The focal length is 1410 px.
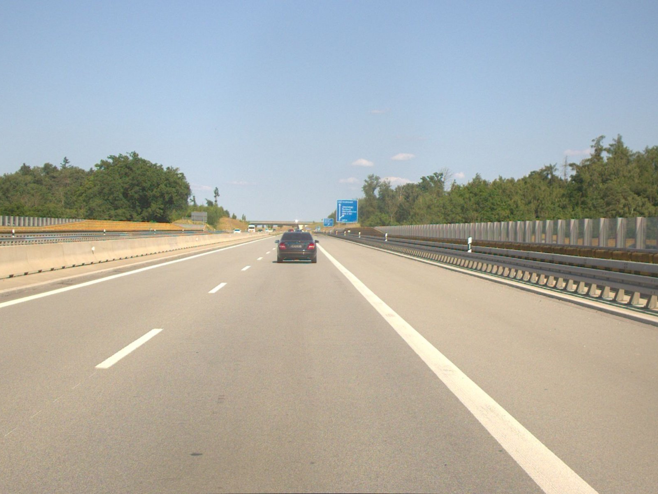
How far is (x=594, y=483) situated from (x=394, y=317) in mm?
15330

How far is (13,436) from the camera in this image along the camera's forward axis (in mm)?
10418

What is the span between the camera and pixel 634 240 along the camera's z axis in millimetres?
34194

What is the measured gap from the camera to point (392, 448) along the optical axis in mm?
9911

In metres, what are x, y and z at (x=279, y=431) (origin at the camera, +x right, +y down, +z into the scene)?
(-0.38, 1.40, 10.76)

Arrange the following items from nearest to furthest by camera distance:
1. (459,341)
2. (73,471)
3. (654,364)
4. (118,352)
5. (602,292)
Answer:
(73,471), (654,364), (118,352), (459,341), (602,292)

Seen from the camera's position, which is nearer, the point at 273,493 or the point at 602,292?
the point at 273,493

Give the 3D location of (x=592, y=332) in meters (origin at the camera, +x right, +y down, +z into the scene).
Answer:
(3.86, 1.24, 20.66)

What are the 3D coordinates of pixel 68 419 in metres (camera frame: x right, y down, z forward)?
(-2.10, 1.38, 11.34)

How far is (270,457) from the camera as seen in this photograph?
31.1ft

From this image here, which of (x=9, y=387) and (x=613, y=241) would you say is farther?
(x=613, y=241)

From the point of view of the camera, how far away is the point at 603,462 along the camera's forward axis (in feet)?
30.6

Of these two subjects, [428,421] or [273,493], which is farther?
[428,421]

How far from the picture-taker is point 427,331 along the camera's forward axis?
20.5 meters

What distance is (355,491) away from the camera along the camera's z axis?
8274mm

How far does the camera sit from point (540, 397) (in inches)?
504

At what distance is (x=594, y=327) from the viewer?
2157 cm

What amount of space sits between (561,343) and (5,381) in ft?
25.9

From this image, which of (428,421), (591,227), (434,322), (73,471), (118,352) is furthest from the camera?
(591,227)

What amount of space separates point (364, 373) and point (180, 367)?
6.76 ft

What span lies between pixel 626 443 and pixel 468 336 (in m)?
9.61

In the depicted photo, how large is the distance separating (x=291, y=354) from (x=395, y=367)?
77.0 inches

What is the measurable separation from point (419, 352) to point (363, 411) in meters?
5.59
